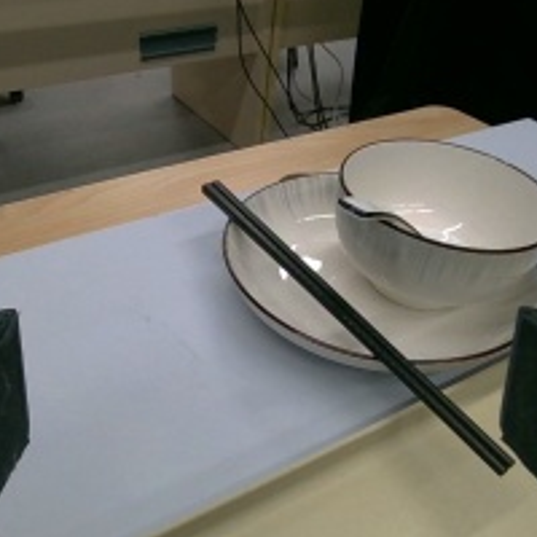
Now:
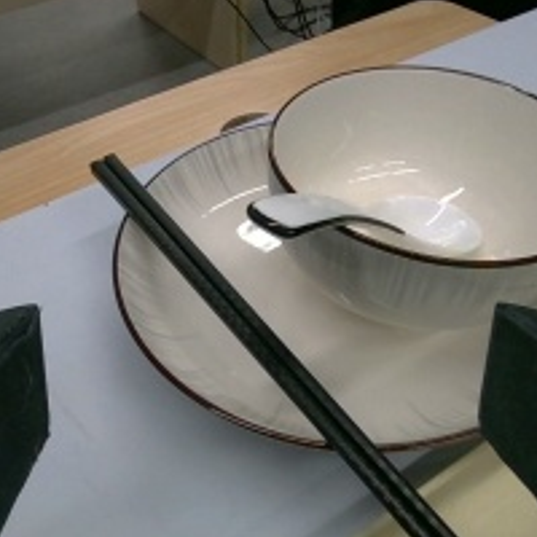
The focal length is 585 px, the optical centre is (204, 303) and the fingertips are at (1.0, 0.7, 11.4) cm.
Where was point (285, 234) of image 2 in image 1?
[361, 215]
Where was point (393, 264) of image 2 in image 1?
[419, 251]
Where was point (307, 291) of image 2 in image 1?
[357, 280]
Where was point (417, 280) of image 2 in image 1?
[433, 262]
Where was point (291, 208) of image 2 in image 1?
[362, 203]
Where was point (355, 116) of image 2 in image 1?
[394, 169]
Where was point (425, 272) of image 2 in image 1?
[439, 255]
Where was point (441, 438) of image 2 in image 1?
[451, 360]
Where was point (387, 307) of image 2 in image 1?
[413, 285]
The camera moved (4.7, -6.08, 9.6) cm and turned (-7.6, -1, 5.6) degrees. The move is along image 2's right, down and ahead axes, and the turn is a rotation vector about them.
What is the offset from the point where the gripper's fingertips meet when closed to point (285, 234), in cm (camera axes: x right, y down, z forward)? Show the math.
In image 1: (361, 215)
Lens distortion: small
Without the rotation = (361, 215) rotated by (7.6, 1, -5.6) degrees = (364, 117)
Parallax in y = 117 - 234 = -117 px
Pixels from centre = 117 - 303 = -186 px
Depth = (focal length * move down - pixels from centre * move ahead) / parallax = (585 * (-6.08) - (-186) * 9.6) / (-117) = (-3556.8 - (-1785.6)) / (-117) = -1771.2 / (-117) = 15.1 cm
Right of the camera = (x - centre x) * depth / focal length = (285 - 204) * 15.1 / 585 = 2.1 cm
Down from the camera = (y - centre y) * depth / focal length = (234 - 303) * 15.1 / 585 = -1.8 cm
Offset = (right, down, depth) - fingertips = (2.1, -1.8, 15.1) - (1.0, 0.7, 11.4) = (1.1, -2.5, 3.7) cm
Between the fingers? no
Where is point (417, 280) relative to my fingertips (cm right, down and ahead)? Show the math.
In image 1: (433, 262)
Lens distortion: small
Without the rotation = (433, 262) rotated by (7.6, 1, -5.6) degrees = (441, 159)
Parallax in y = 159 - 280 = -121 px
Pixels from centre = 159 - 303 = -144 px
Depth = (focal length * move down - pixels from centre * move ahead) / parallax = (585 * (-6.08) - (-144) * 9.6) / (-121) = (-3556.8 - (-1382.4)) / (-121) = -2174.4 / (-121) = 18.0 cm
Right of the camera = (x - centre x) * depth / focal length = (417 - 204) * 18.0 / 585 = 6.6 cm
Down from the camera = (y - centre y) * depth / focal length = (280 - 303) * 18.0 / 585 = -0.7 cm
Offset = (right, down, depth) - fingertips = (6.6, -0.7, 18.0) - (1.0, 0.7, 11.4) = (5.6, -1.4, 6.6) cm
Between the fingers? no
